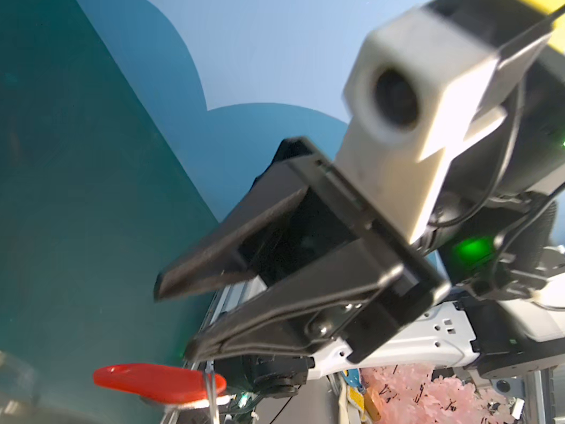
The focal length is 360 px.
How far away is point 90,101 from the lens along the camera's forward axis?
19.28 inches

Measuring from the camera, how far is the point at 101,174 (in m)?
0.45

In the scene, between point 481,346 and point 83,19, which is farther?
point 83,19

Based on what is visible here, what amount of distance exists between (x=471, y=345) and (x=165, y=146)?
51.8cm

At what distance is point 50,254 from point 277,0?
1.579 ft

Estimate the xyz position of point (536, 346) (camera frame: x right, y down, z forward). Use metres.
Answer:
(0.247, 0.127, 0.409)

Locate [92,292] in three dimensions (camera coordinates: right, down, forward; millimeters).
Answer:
(-216, 86, 370)

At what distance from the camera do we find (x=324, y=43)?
1.991 ft

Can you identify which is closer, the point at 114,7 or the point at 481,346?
the point at 481,346

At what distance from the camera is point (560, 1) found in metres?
0.57

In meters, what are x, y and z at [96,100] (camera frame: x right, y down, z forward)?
(-0.278, -0.153, 0.499)

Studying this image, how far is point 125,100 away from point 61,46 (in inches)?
4.60

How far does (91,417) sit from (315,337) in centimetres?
28.1

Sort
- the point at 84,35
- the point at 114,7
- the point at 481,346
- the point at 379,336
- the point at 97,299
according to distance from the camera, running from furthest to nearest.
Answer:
the point at 114,7 > the point at 84,35 > the point at 481,346 > the point at 97,299 > the point at 379,336

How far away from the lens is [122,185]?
1.582 feet

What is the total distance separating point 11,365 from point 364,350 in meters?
0.29

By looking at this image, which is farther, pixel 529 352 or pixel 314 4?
pixel 314 4

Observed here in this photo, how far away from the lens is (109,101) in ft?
1.73

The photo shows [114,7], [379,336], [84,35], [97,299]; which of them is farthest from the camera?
[114,7]

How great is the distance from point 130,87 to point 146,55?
6.6 cm

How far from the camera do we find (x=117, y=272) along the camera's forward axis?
0.41m

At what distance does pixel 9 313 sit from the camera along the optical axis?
28.1 centimetres

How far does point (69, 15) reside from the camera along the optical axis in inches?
20.51
